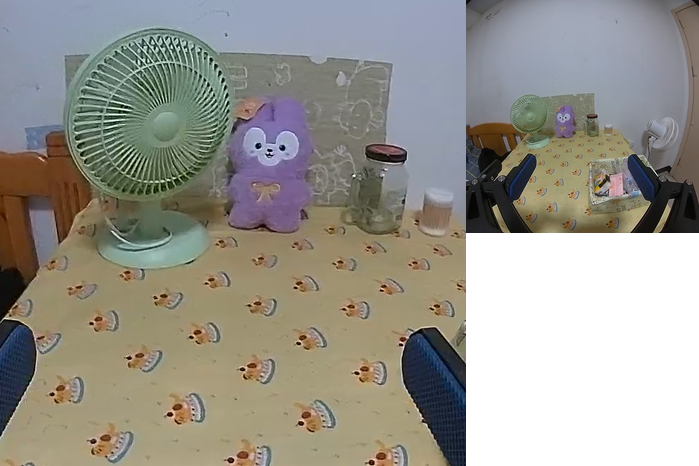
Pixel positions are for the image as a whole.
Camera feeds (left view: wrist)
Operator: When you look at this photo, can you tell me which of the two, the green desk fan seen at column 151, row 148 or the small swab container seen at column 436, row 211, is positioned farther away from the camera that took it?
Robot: The small swab container is further away.
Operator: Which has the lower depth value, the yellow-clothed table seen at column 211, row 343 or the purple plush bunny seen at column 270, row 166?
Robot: Going with the yellow-clothed table.
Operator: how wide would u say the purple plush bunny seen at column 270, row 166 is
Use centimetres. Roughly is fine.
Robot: 12cm wide.
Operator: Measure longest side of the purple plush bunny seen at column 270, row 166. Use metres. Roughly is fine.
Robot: Estimated 0.23m.
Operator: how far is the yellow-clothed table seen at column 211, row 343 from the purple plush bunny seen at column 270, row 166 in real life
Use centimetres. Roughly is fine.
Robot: Looks like 33cm.
